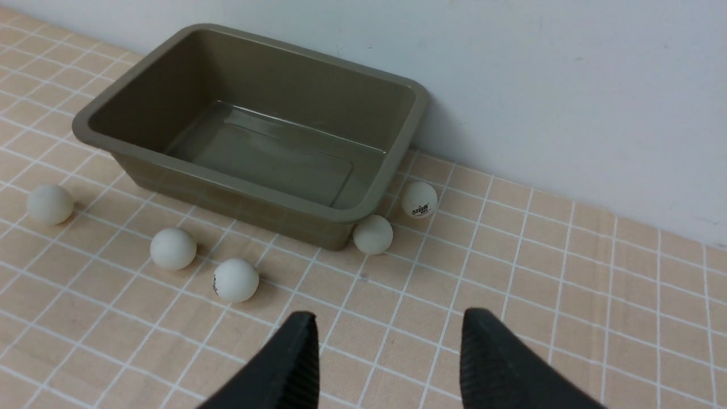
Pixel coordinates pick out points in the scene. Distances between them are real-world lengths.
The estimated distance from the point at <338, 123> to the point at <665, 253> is 16 inches.
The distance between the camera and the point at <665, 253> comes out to 22 inches.
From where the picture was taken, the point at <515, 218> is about 23 inches away.
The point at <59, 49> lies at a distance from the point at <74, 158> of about 9 inches.
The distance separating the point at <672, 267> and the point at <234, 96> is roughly 21 inches.
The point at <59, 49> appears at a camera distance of 28 inches.
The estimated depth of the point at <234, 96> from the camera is 26 inches.
